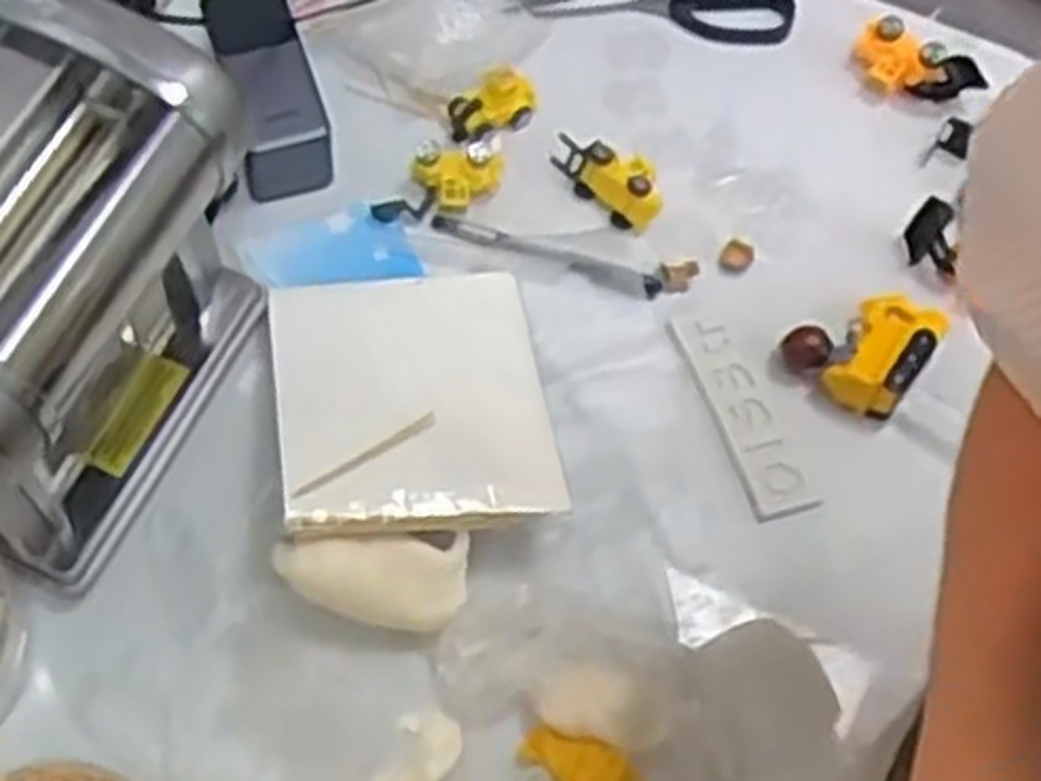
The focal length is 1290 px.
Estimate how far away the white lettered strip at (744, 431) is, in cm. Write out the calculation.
Opposite edges: (696, 315), (789, 516)
True size ≈ 12.5 cm
Apparent size = sqrt((789 - 696)^2 + (516 - 315)^2) = 221 px
Depth = focal length * true size / apparent size = 1290 * 12.5 / 221 = 73.0 cm
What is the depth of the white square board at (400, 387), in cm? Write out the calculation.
Opposite edges: (275, 406), (548, 408)
True size ≈ 15.1 cm
Apparent size = sqrt((548 - 275)^2 + (408 - 406)^2) = 273 px
Depth = focal length * true size / apparent size = 1290 * 15.1 / 273 = 71.4 cm
